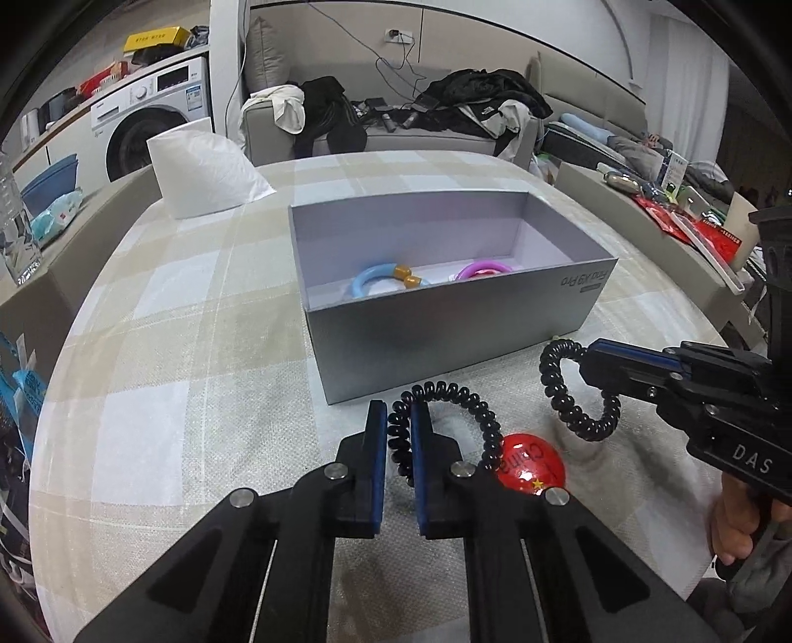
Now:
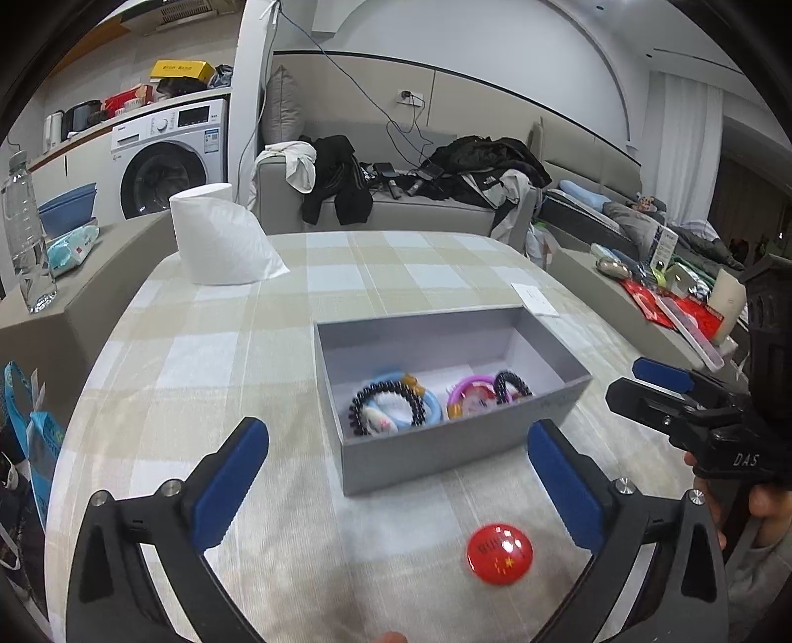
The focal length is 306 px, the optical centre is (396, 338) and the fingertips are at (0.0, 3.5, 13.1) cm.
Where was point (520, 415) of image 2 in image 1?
[538, 291]
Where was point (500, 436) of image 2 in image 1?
[516, 321]
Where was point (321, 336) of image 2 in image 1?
[295, 222]
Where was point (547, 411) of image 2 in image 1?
[568, 295]
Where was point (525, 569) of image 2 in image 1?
[562, 481]
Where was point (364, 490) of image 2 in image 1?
[351, 396]
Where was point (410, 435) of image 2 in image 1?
[399, 296]
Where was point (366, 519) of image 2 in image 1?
[353, 427]
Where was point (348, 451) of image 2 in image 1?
[316, 320]
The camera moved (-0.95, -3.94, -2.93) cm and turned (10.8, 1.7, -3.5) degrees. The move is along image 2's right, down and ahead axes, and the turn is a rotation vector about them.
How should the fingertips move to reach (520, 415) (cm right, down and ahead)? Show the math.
Same point in image 1: (538, 291)
Lens distortion: too large to triangulate
Depth ≈ 17.3 cm
Right of the camera ≈ 7.7 cm
Down from the camera ≈ 4.8 cm
From the fingertips = (right, down, depth) - fingertips = (7.7, 4.8, 17.3) - (0.0, 3.5, 13.1) = (7.7, 1.3, 4.2) cm
Would closing now pinch that exact spot? no
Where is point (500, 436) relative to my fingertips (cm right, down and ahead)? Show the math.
Same point in image 1: (516, 321)
Lens distortion: too large to triangulate
Depth ≈ 18.3 cm
Right of the camera ≈ 6.8 cm
Down from the camera ≈ 6.4 cm
From the fingertips = (right, down, depth) - fingertips = (6.8, 6.4, 18.3) - (0.0, 3.5, 13.1) = (6.8, 2.9, 5.2) cm
Would closing now pinch that exact spot? no
